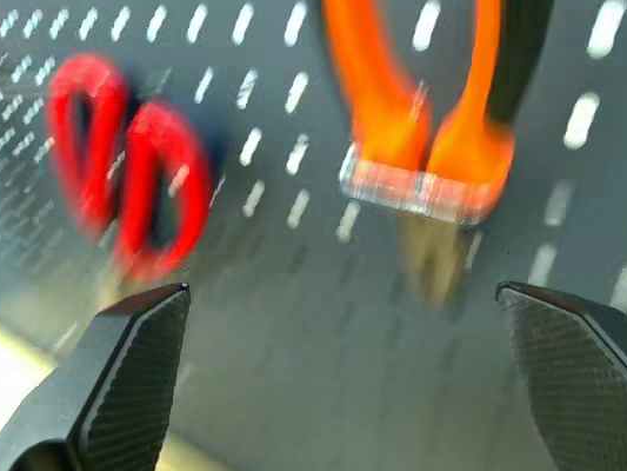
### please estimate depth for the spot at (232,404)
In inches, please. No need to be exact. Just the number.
10

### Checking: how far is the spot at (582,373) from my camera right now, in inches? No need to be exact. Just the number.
3

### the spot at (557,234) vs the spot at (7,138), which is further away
spot at (7,138)

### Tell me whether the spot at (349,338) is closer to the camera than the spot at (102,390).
No

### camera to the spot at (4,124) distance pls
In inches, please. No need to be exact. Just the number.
10

